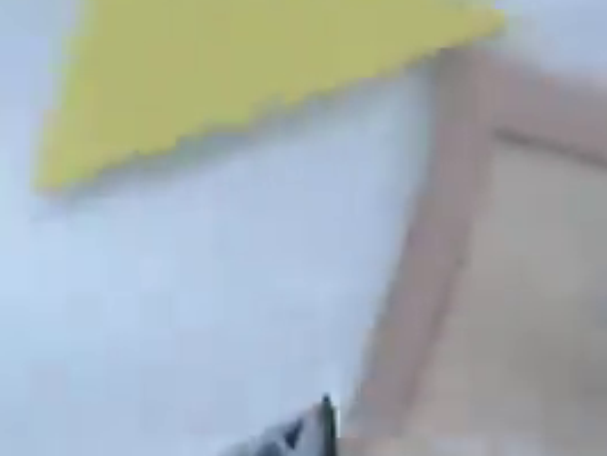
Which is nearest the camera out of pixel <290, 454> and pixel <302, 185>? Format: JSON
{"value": "pixel <290, 454>"}
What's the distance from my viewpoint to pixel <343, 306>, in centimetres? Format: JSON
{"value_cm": 20.1}
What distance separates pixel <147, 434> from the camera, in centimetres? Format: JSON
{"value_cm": 21.6}
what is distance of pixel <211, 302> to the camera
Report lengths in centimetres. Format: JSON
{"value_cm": 20.5}
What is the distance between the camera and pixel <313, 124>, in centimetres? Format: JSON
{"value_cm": 19.0}
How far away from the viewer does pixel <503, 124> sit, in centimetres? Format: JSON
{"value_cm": 18.4}
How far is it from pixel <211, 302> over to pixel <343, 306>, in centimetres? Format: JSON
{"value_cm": 2.6}
